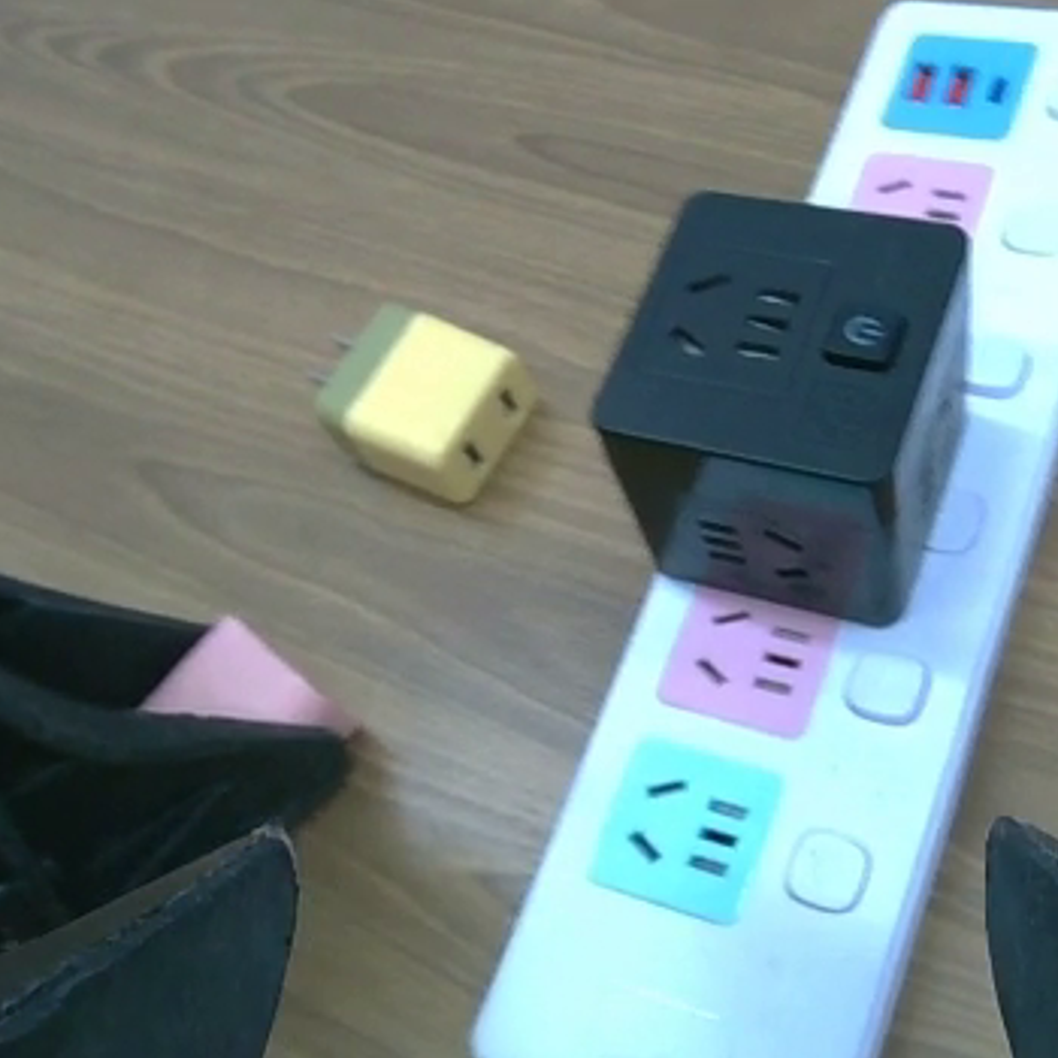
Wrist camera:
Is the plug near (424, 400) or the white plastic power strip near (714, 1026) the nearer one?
white plastic power strip
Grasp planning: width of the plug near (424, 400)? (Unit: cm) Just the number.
5.1
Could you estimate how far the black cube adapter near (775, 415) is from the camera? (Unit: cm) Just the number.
21.4
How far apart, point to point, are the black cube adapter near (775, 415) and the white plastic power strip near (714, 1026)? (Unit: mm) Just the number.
117
